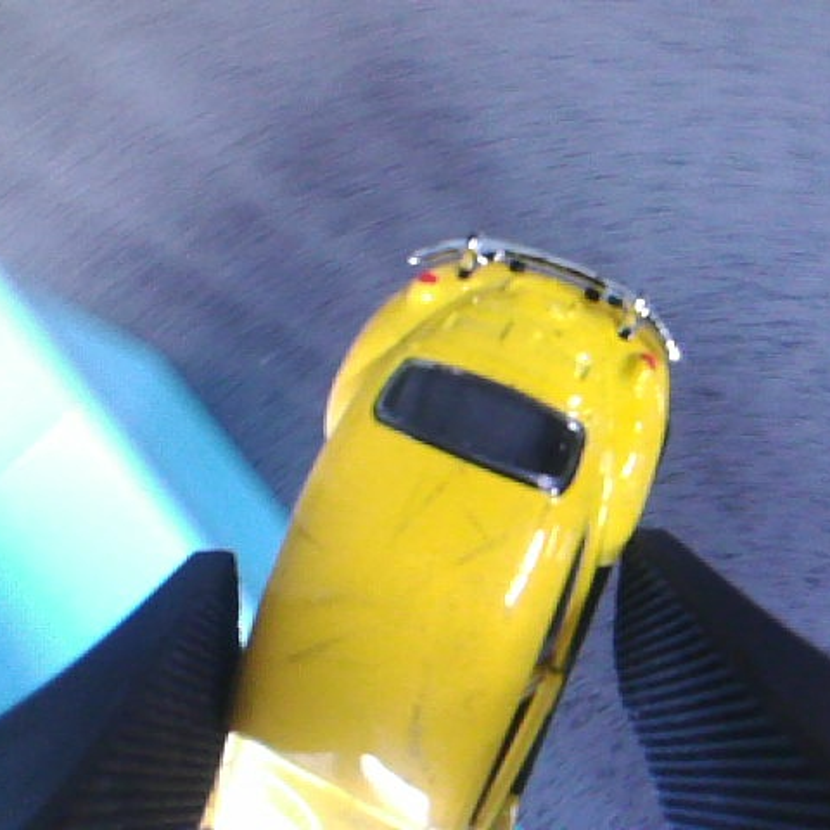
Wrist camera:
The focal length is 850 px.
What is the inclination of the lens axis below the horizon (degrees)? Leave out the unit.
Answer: 72
